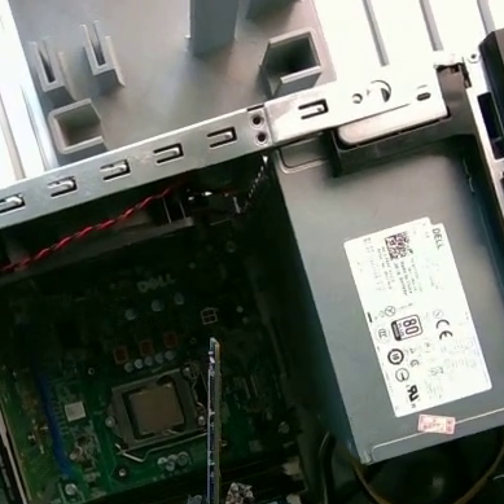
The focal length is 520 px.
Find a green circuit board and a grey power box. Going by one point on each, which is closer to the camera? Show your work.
Green circuit board: at (93, 346), depth ~ 36.1 cm
Grey power box: at (389, 407), depth ~ 21.6 cm
Depths: 21.6 < 36.1
Answer: grey power box
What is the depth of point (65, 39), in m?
0.366
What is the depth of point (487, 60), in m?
0.202
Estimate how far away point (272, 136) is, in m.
0.203
